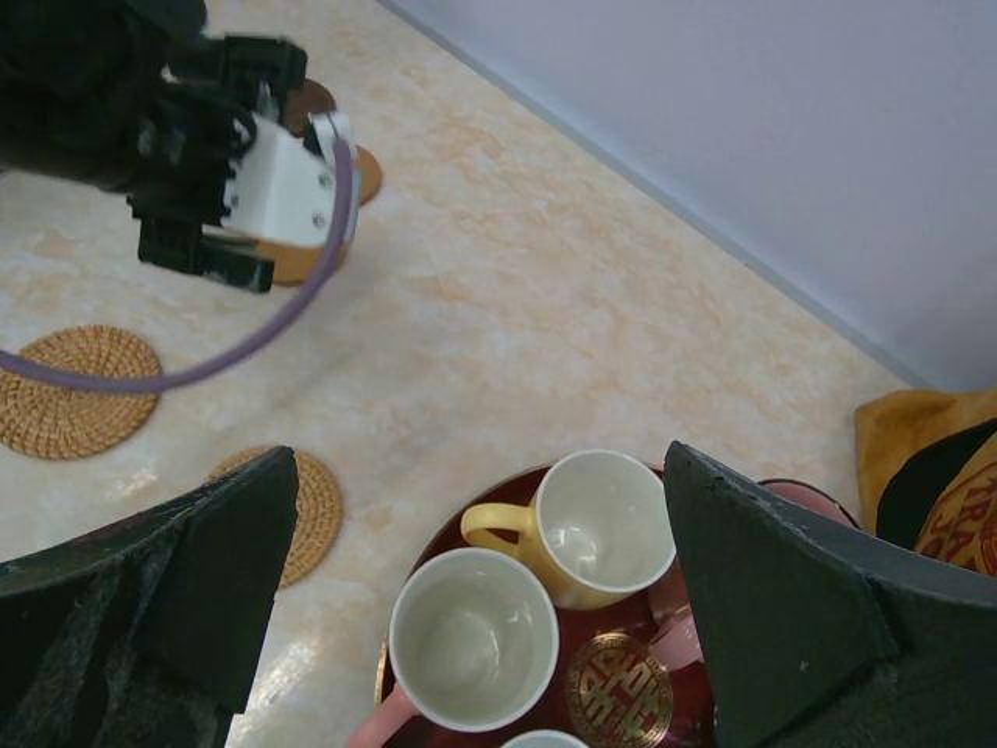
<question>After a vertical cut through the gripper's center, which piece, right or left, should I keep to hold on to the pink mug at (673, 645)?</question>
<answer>Right.</answer>
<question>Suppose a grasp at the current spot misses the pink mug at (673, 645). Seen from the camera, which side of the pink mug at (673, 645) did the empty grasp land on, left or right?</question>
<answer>Left.</answer>
